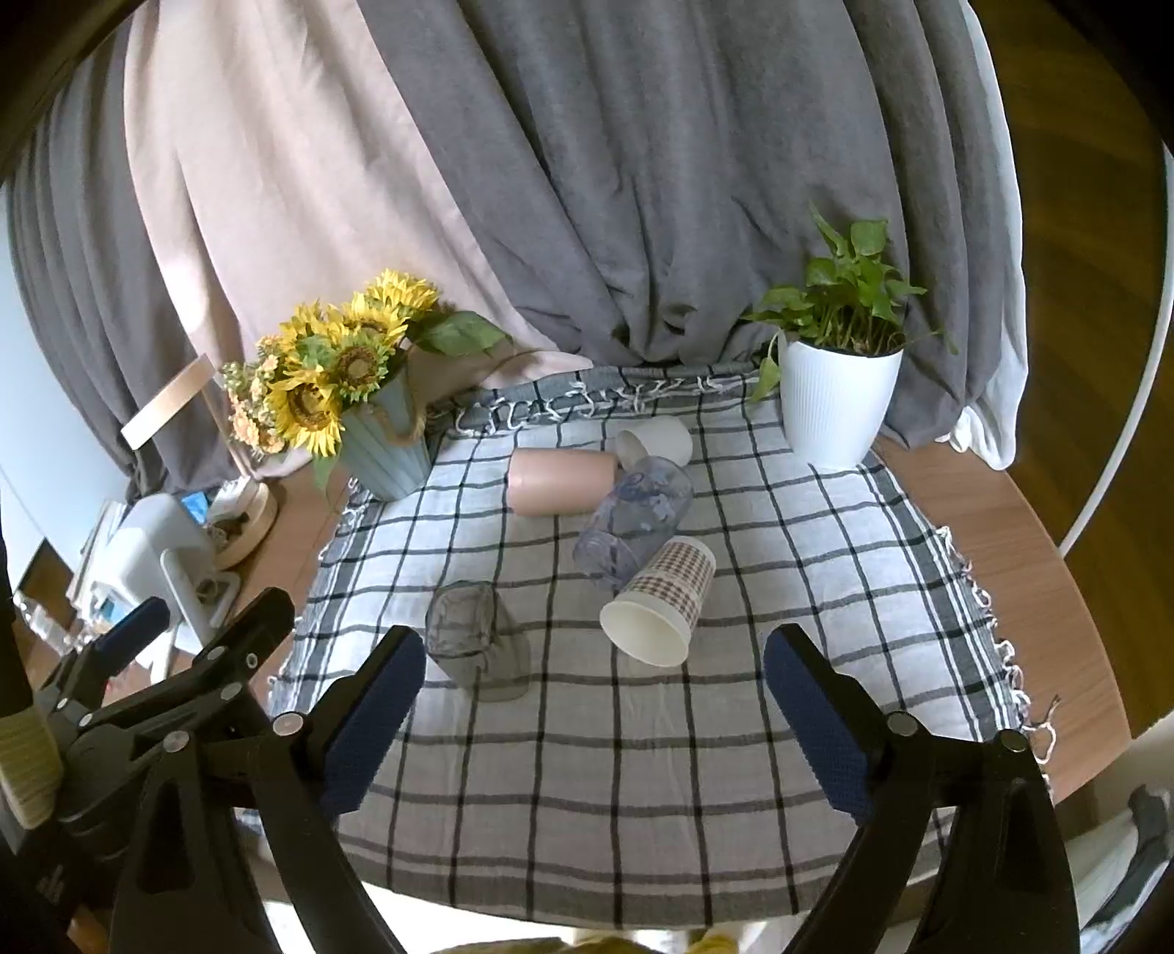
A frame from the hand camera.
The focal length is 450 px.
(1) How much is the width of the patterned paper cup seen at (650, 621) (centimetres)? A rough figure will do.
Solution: 6
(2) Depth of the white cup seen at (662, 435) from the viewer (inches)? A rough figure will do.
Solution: 18
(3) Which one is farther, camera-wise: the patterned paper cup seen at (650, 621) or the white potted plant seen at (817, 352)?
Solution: white potted plant
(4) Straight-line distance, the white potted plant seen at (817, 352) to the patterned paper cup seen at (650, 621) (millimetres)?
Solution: 286
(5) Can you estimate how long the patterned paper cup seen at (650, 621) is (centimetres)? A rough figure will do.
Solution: 10
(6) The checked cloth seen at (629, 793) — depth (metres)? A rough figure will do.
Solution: 0.27
